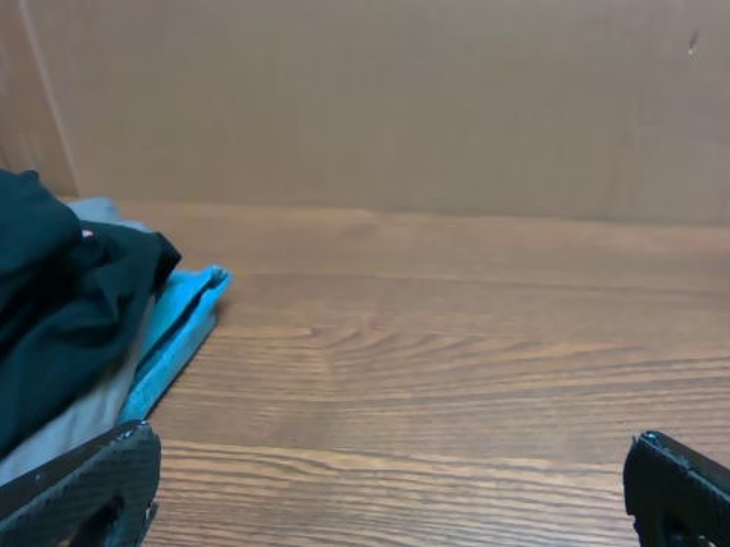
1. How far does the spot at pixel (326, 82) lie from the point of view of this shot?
Estimated at 56 centimetres.
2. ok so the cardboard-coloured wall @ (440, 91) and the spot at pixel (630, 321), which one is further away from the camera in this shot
the cardboard-coloured wall @ (440, 91)
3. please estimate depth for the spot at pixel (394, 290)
46 centimetres or so.
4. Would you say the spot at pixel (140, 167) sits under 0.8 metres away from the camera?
Yes.
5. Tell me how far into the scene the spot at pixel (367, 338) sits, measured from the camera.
40 centimetres from the camera.
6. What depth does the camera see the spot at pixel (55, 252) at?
The depth is 26 centimetres.
